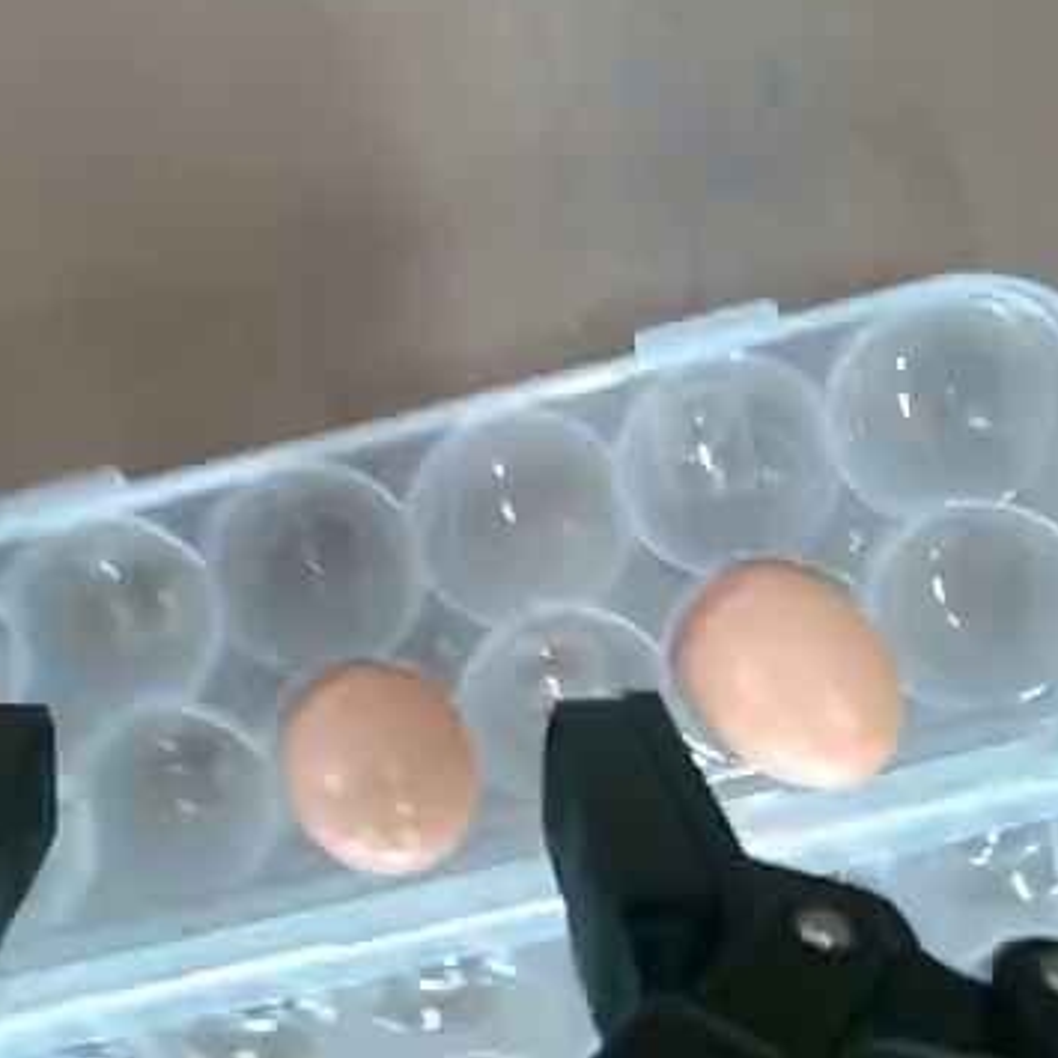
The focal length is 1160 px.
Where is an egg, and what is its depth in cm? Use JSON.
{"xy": [779, 660], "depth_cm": 24.4}
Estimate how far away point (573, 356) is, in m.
0.276
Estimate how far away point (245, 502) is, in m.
0.258
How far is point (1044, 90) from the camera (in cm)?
26.5
